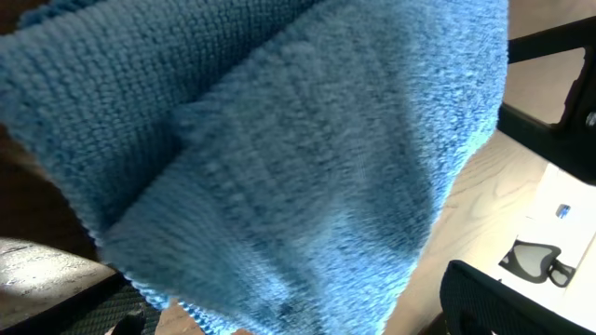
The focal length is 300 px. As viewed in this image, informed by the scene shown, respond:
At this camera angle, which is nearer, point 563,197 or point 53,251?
point 53,251

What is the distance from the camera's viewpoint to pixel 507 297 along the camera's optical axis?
0.069 metres

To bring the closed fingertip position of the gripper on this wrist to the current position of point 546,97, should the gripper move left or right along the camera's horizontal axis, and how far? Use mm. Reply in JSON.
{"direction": "right", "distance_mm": 338}

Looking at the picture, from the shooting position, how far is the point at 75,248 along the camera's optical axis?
0.259 ft

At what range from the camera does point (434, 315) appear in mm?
418

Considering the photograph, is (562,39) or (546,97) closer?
(562,39)

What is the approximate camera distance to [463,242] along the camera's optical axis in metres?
0.376

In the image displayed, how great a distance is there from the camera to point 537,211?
5.705ft

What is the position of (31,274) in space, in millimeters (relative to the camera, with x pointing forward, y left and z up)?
(74, 67, -26)

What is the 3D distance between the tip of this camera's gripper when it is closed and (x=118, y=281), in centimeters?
4.9

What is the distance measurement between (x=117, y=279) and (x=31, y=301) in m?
0.023

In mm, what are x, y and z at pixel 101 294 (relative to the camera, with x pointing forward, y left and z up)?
(68, 45, -29)

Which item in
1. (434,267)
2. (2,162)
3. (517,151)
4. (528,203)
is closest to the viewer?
(2,162)

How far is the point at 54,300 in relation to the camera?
80mm

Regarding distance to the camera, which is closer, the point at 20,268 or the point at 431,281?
the point at 20,268

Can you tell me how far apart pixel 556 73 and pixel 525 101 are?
108 millimetres

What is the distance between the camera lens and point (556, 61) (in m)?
0.378

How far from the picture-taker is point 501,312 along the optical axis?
0.067 metres

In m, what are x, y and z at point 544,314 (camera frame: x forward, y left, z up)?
(0.062, -0.050, -0.030)

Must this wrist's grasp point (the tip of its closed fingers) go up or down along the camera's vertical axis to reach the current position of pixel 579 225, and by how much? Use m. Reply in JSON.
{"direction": "down", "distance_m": 0.279}

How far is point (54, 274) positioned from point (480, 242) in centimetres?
51.7

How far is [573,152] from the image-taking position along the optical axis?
0.118 metres

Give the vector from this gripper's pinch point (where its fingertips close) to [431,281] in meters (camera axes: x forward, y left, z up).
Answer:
(0.244, -0.149, -0.094)

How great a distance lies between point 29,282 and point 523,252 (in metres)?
2.048

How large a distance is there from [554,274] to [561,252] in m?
0.130

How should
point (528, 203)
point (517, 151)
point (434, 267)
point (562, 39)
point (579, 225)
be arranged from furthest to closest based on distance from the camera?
point (579, 225), point (528, 203), point (517, 151), point (434, 267), point (562, 39)
